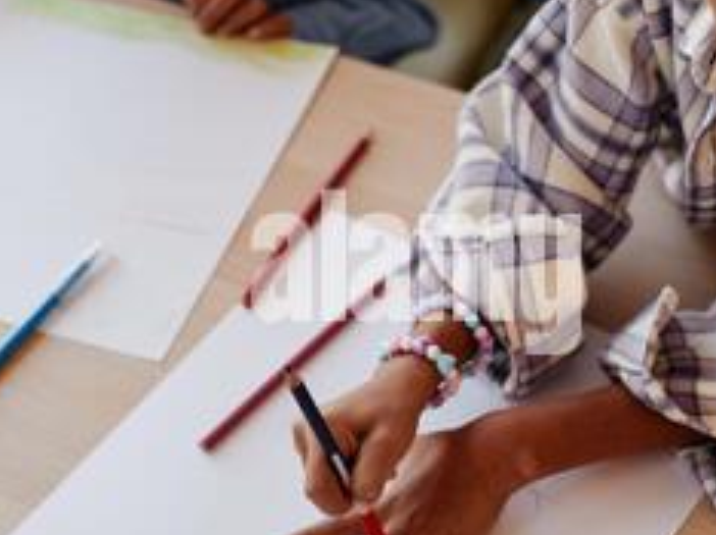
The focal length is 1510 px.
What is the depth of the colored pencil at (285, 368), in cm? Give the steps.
Edges: (201, 450), (388, 279)
Real size parallel to the image plane ≈ 14.1 cm
Apparent size = √((388 - 201)² + (450 - 279)²) = 253 px
Depth = focal length · real size / apparent size = 1510 · 14.1 / 253 = 84.2 cm
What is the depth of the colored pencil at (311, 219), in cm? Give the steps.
Edges: (371, 133), (241, 305)
Real size parallel to the image plane ≈ 13.1 cm
Apparent size = √((371 - 241)² + (305 - 133)²) = 216 px
Depth = focal length · real size / apparent size = 1510 · 13.1 / 216 = 91.6 cm
